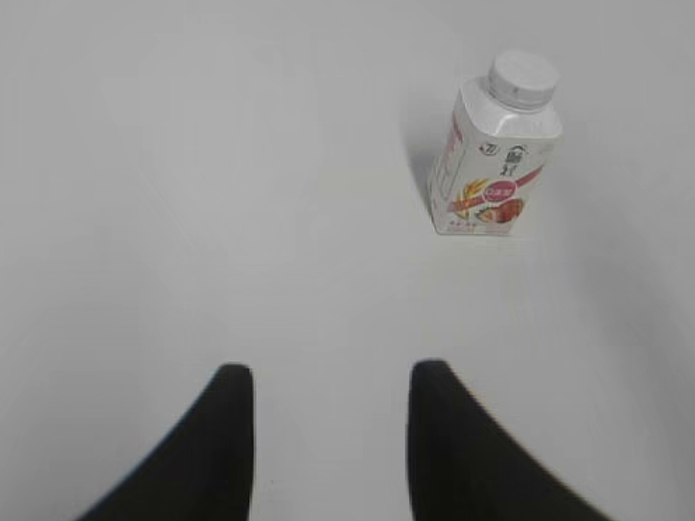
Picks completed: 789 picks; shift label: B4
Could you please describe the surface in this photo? A plain, smooth, pale surface
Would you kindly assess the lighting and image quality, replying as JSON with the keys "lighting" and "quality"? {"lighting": "soft and even", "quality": "slightly blurry"}
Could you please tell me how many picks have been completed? 789 picks have been completed.
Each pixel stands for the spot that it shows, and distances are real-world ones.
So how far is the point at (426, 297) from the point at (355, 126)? The estimated distance from the point at (355, 126) to the point at (426, 297) is 14.2 cm.
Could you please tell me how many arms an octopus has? Eight arms
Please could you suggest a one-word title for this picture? Drink
